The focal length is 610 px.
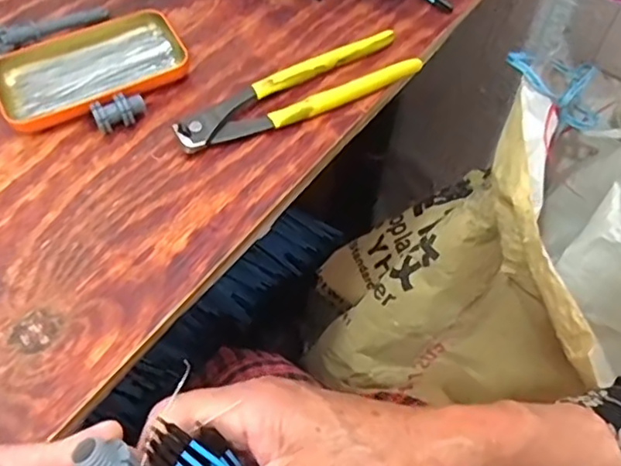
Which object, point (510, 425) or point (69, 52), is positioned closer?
point (510, 425)

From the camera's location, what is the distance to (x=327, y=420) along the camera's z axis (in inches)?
10.29

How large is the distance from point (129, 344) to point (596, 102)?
0.756m

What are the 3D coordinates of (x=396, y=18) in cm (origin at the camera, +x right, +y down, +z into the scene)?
(7.8, -19.4, 55.4)

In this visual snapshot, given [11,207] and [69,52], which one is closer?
[11,207]

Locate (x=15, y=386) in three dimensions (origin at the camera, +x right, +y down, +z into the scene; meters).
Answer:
(-0.176, 0.092, 0.367)

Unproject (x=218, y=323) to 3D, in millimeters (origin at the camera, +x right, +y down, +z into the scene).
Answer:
(-151, 148, 1009)

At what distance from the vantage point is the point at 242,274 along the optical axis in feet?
3.391

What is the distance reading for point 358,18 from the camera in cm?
54.8

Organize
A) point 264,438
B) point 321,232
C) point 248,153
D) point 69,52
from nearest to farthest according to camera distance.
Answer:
point 264,438
point 248,153
point 69,52
point 321,232

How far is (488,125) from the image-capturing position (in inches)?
41.93

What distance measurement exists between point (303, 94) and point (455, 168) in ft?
2.428

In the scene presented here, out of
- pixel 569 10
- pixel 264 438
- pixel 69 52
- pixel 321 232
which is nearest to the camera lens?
pixel 264 438

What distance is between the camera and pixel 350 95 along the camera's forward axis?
0.486 metres

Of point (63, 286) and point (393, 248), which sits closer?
point (63, 286)

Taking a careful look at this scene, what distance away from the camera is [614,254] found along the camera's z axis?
68.0 cm

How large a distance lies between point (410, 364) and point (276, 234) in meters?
0.317

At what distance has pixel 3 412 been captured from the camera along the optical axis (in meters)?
0.359

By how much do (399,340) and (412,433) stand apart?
0.563 metres

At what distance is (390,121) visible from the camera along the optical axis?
118.3 centimetres

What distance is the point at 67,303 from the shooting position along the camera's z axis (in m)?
0.395

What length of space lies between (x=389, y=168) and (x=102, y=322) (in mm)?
911

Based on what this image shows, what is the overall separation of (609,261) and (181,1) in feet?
1.733
